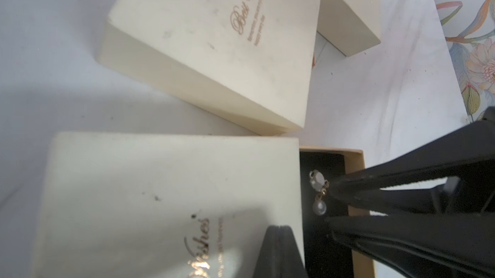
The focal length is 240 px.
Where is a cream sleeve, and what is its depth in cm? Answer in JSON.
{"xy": [149, 212], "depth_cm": 6.8}
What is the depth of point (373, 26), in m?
0.201
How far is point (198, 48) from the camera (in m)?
0.092
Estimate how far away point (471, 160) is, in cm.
9.7
